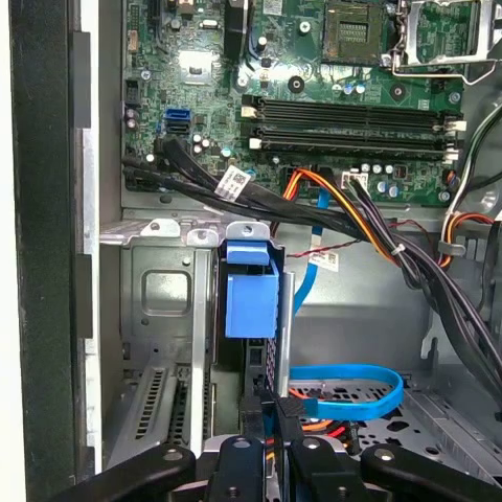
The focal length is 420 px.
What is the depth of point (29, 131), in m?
0.138
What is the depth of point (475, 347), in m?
0.221
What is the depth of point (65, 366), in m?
0.150
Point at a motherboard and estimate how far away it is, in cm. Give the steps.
Position in the image: (271, 88)
Endpoints: (124, 95), (460, 104)
Span in pixels = √((460 - 124)² + (104 - 95)²) = 336 px
Actual span ≈ 24.4 cm
Depth = focal length × actual span / span in pixels = 420 × 24.4 / 336 = 30.5 cm
